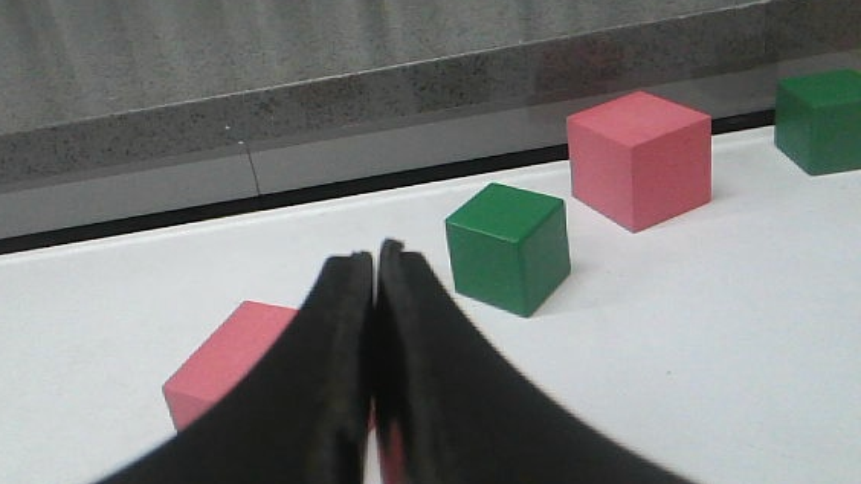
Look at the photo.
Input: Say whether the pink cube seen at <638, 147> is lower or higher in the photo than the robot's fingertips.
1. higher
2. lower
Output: 1
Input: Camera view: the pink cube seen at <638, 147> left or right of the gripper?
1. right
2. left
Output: 1
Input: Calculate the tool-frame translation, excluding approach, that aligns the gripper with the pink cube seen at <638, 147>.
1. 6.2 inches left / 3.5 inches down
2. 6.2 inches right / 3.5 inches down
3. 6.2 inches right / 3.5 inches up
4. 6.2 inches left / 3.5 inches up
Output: 2
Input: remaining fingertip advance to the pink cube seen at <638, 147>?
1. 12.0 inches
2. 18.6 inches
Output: 1
